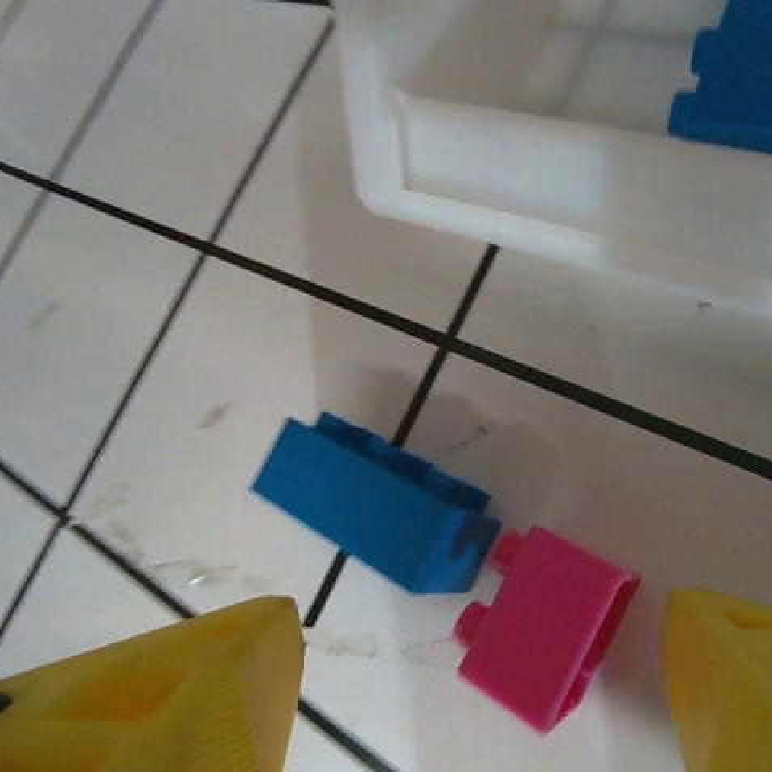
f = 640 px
> Would it be a mistake to describe the blue lego near (x=391, y=510) as being to the left of the magenta pink lego near (x=537, y=644) in this photo?
no
> If one person said the blue lego near (x=391, y=510) is left of the magenta pink lego near (x=537, y=644) and another said the magenta pink lego near (x=537, y=644) is left of the blue lego near (x=391, y=510), which claim would be right, the second claim or the first claim?
the first claim
> Which image half, right or left, should the arm drop a lid in so it shares a side with the part of the white bin near (x=509, y=119)?
right
> Within the frame, could more equal-width items be lined up side by side to the right of the white bin near (x=509, y=119) than to its left?
no
